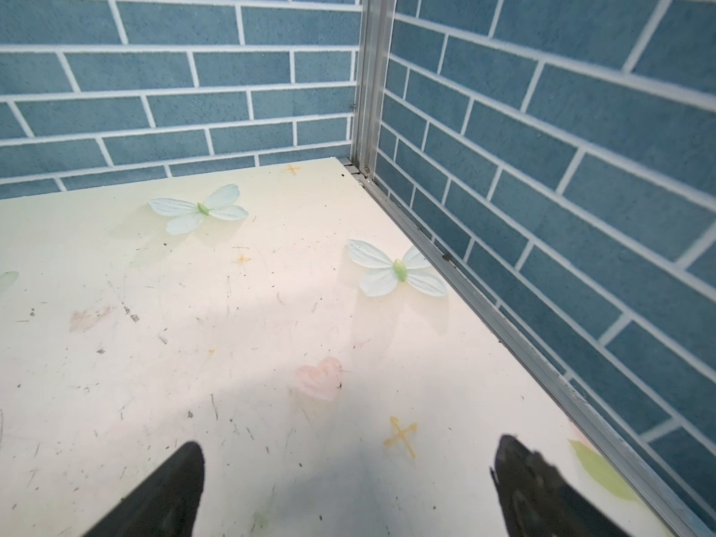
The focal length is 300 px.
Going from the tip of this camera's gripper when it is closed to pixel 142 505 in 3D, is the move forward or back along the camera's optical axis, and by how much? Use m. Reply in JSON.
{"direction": "back", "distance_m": 0.029}

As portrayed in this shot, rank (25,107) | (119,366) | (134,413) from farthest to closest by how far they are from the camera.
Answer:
(25,107) → (119,366) → (134,413)

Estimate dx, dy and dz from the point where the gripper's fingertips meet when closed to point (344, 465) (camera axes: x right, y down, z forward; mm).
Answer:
(-3, 61, 92)

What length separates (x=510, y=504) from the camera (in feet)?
0.274

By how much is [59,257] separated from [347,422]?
0.313 m

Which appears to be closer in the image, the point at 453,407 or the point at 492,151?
the point at 453,407

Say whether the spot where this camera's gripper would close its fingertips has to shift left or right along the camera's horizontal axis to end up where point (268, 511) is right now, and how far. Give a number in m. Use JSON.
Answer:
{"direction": "left", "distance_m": 0.045}

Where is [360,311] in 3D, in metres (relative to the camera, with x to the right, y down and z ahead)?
(0.002, 0.038, 0.275)

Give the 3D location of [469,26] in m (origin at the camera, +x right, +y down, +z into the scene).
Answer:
(0.112, -0.231, 0.325)

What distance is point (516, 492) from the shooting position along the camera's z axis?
0.265 feet

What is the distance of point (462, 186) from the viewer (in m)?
0.373

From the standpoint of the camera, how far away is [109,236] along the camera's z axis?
308mm

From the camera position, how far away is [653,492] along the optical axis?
198 mm

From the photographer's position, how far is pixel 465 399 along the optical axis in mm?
227

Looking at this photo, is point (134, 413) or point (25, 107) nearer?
point (134, 413)

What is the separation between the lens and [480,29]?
1.027 ft

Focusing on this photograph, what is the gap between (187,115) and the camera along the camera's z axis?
15.68 inches

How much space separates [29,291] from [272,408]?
9.52 inches

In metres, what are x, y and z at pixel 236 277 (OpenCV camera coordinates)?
(-0.118, 0.009, 0.287)

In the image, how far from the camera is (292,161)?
507 millimetres

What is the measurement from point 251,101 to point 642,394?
519 mm

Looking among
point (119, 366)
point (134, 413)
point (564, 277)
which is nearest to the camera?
point (134, 413)

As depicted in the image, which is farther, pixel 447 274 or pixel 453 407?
pixel 447 274

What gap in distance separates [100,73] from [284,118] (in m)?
0.218

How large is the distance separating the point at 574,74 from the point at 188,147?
442mm

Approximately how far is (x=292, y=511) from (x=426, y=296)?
200 millimetres

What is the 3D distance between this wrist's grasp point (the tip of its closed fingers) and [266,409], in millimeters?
130
